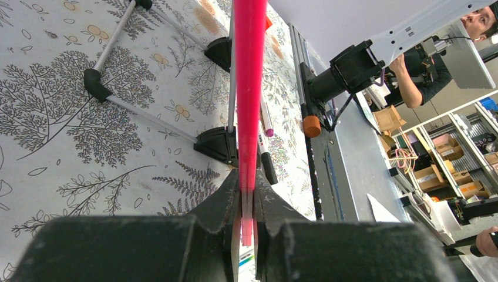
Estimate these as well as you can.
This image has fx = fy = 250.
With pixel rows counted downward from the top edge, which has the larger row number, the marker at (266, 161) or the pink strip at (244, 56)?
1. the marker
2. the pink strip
1
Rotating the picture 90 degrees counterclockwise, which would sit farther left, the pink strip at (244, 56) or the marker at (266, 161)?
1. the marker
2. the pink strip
2
